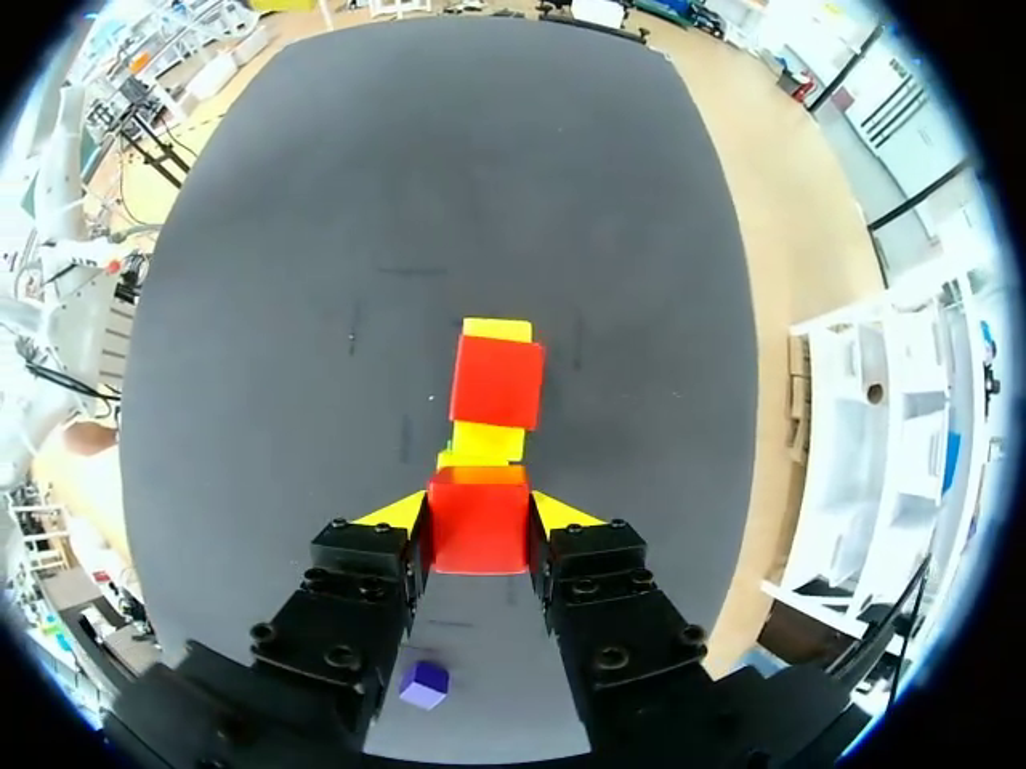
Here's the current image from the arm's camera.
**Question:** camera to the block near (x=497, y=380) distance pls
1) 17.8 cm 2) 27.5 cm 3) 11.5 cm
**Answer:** 3

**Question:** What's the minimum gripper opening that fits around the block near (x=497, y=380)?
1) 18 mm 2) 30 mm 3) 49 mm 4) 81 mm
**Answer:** 2

